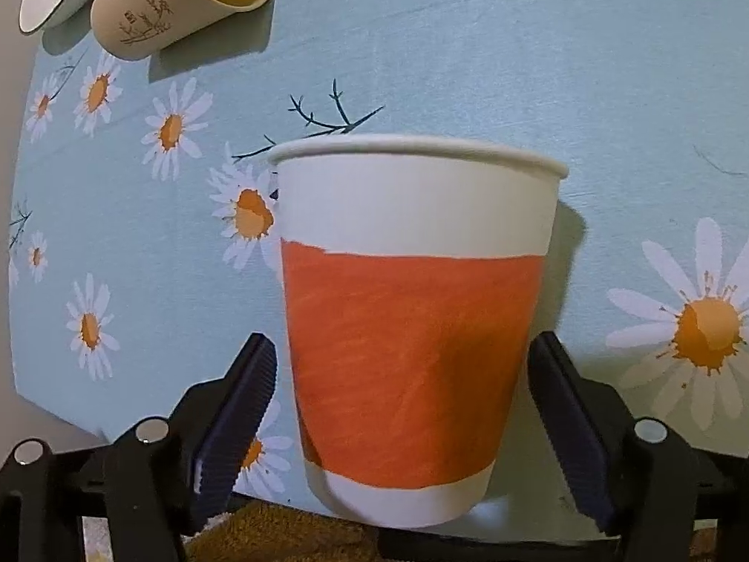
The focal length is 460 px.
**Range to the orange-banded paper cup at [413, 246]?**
0.084 meters

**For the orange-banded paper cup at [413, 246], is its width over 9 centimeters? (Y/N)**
N

